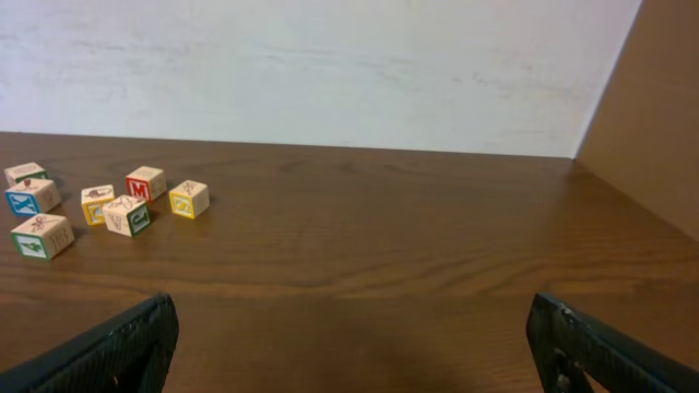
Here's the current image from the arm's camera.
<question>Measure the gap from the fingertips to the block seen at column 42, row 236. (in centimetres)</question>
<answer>35.1 centimeters.</answer>
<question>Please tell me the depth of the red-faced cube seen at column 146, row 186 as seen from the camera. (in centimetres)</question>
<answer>41.3 centimeters.</answer>
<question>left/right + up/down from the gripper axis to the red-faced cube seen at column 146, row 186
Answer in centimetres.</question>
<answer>Left by 23.6 centimeters / down by 9.1 centimeters.</answer>
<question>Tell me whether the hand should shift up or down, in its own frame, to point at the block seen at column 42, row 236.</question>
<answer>Down.</answer>
